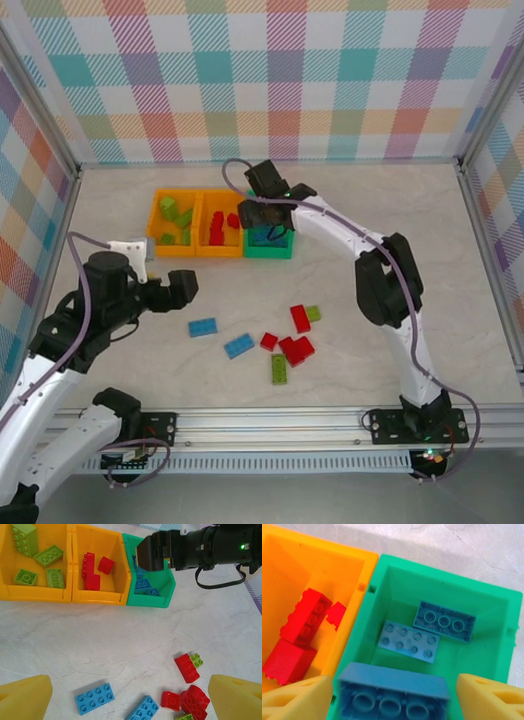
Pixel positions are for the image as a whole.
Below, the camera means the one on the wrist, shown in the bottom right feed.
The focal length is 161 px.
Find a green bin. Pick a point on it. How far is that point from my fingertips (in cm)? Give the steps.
Where the fingertips would meet: pixel (393, 683), depth ≈ 9.3 cm
Green bin: pixel (397, 581), depth ≈ 15.6 cm
Forward = object depth - fingertip depth = 15.6 - 9.3 = 6.3 cm
Right of the fingertips ≈ 0.5 cm
Down from the fingertips ≈ -7.5 cm
Total distance = √(forward² + right² + down²) = √(6.3² + 0.5² + (-7.5)²) = 9.8 cm
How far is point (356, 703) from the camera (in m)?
0.10
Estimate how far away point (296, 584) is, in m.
0.20
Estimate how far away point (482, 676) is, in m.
0.13
